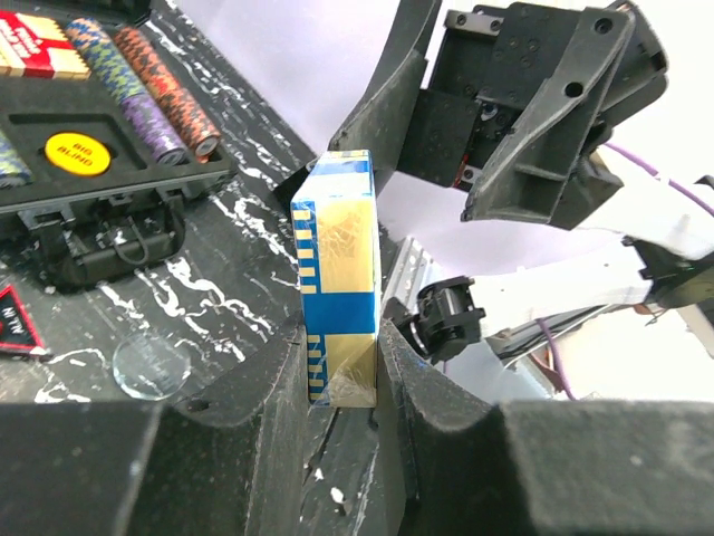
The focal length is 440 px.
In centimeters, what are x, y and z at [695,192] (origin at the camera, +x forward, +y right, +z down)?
(42.5, 34.2, -7.8)

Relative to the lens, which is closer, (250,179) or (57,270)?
(57,270)

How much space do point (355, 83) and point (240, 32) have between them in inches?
8.25

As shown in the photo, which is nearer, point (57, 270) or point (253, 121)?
point (57, 270)

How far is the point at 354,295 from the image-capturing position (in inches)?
4.65

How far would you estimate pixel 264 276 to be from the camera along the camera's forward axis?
1.731 feet

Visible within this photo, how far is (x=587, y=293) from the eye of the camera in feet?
1.659

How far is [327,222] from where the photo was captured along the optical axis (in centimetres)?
11.1

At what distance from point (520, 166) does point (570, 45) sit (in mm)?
63

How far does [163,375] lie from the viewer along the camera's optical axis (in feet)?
1.231

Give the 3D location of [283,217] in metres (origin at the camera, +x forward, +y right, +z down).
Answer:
(0.612, -0.091, -0.076)

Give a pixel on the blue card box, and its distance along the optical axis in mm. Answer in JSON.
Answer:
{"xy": [340, 268], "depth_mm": 115}

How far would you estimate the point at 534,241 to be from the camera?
792 millimetres

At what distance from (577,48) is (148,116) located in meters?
0.383

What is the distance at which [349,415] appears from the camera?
1.685 feet

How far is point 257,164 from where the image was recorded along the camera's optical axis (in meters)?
0.631

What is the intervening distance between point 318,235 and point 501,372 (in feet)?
2.671
